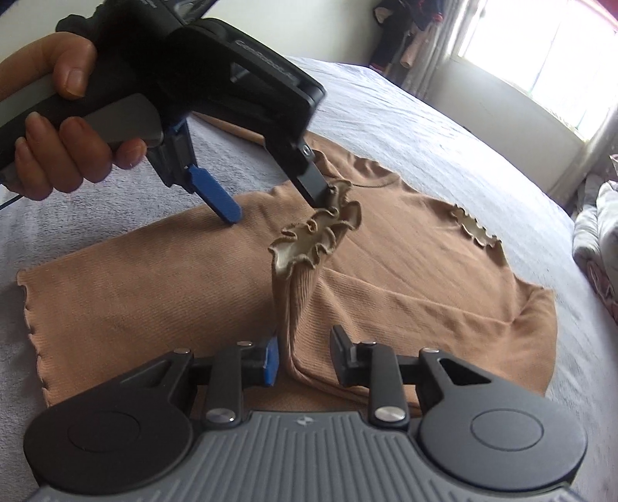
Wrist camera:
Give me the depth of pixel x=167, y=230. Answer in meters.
0.22 meters.

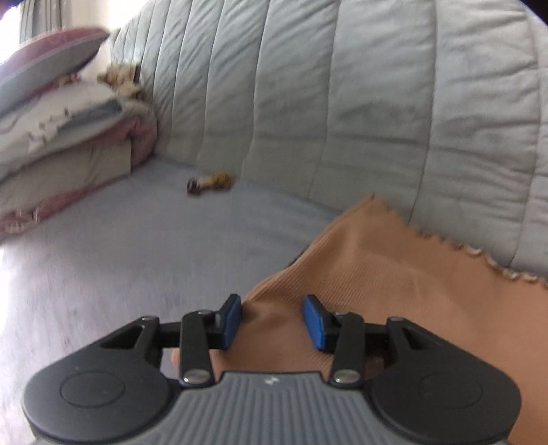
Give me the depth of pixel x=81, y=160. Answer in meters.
0.47 meters.

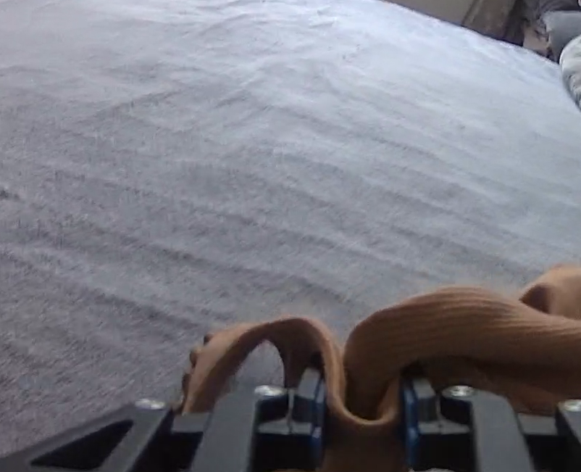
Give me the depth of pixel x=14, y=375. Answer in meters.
0.26 meters.

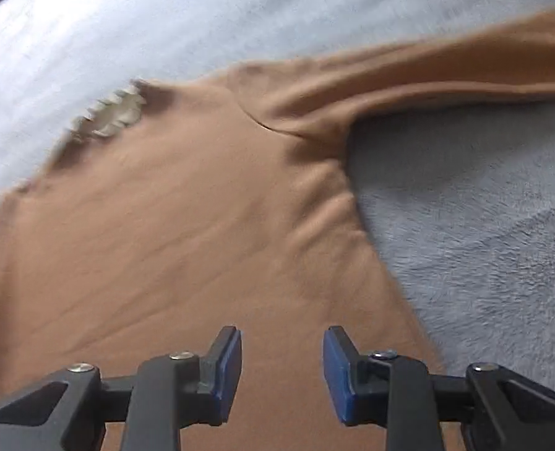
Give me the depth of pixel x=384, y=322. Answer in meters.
0.22 meters.

